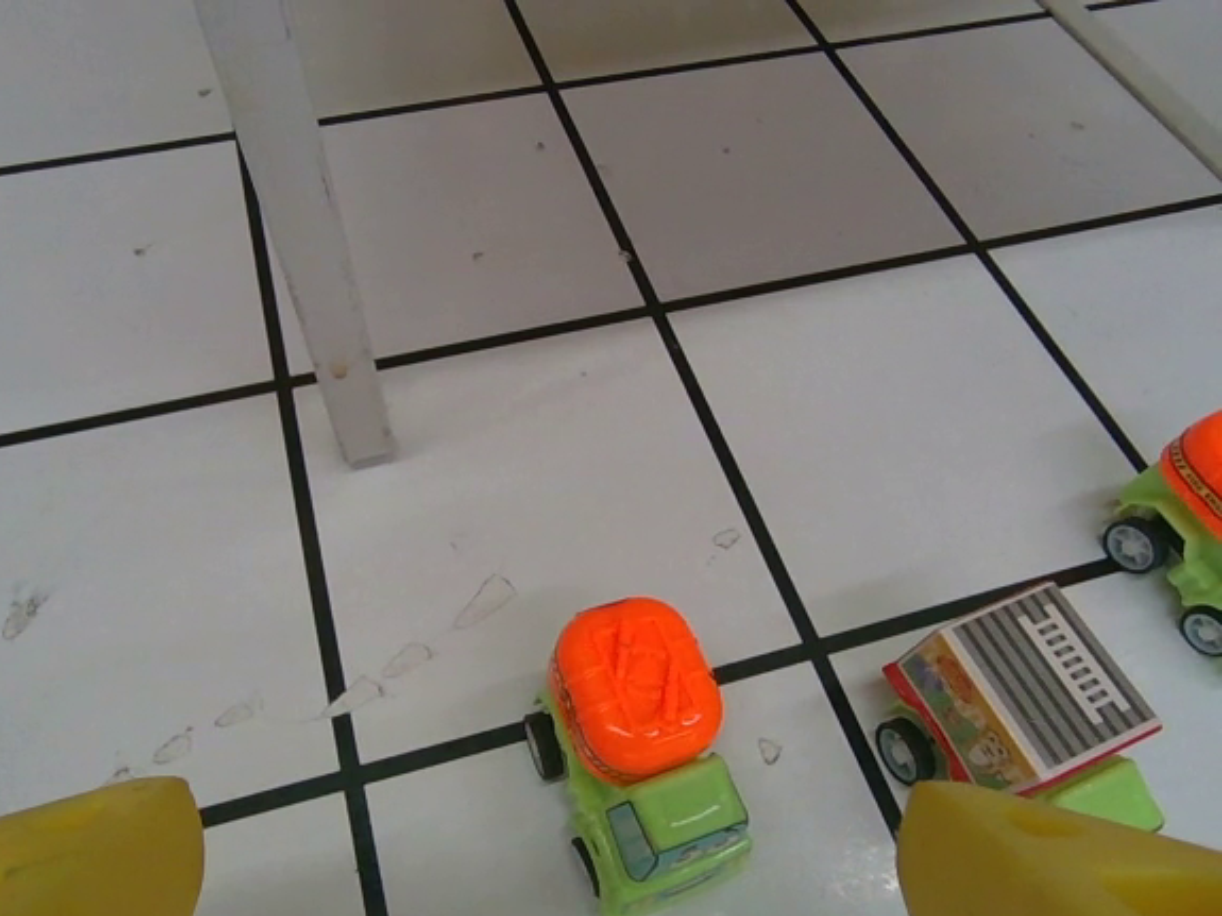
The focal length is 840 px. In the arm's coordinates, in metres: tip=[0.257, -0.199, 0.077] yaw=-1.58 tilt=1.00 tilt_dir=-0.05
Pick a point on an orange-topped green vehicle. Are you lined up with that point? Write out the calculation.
Orange-topped green vehicle: pixel (634, 696)
Spot straight below the gripper: (525, 897)
Offset right in the image ≈ 0.017 m
Offset up in the image ≈ 0.027 m
Image right, in the arm's axes = (cos(yaw), sin(yaw)) = (cos(-1.58), sin(-1.58)) = (-0.009, -1.000)
Image up, in the arm's axes = (-sin(yaw), cos(yaw)) = (1.000, -0.009)
Move = offset right * image right + offset up * image up = 0.017 * (-0.009, -1.000) + 0.027 * (1.000, -0.009) = (0.027, -0.017) m
Target = tip + move = (0.257, -0.199) + (0.027, -0.017) = (0.284, -0.216) m
Length of the move = sqrt(0.027^2 + (-0.017)^2) = 0.032 m
Lined up (within 0.02 m)? 0.032 >= 0.02, so no
